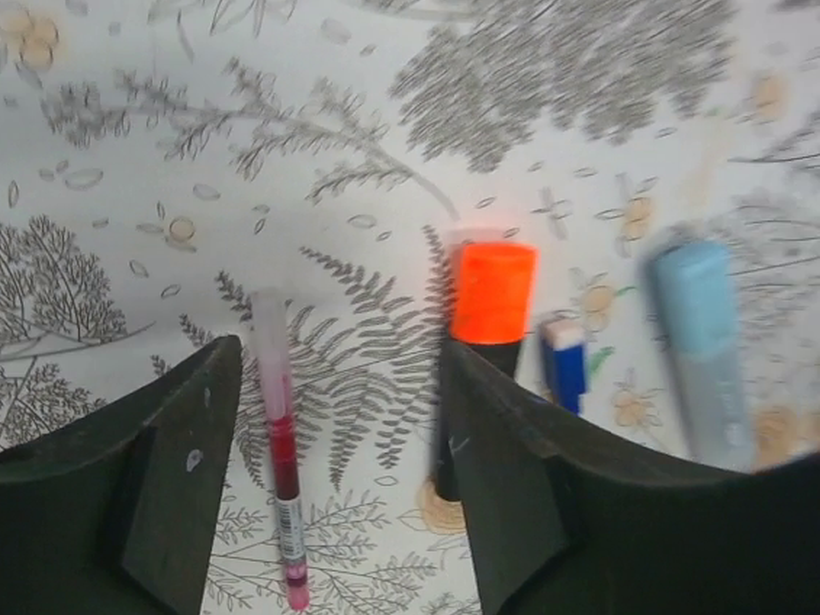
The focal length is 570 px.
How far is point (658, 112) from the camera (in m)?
0.197
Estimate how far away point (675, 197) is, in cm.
21.0
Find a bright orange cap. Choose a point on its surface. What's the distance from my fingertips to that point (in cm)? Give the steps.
Where the fingertips would meet: pixel (339, 352), depth ≈ 14.9 cm
Bright orange cap: pixel (495, 270), depth ≈ 19.1 cm
Ahead = object depth - fingertip depth = 19.1 - 14.9 = 4.2 cm
Right of the fingertips ≈ 5.2 cm
Down from the fingertips ≈ -2.2 cm
Straight-line distance = sqrt(ahead^2 + right^2 + down^2) = sqrt(4.2^2 + 5.2^2 + (-2.2)^2) = 7.0 cm
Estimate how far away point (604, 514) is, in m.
0.056
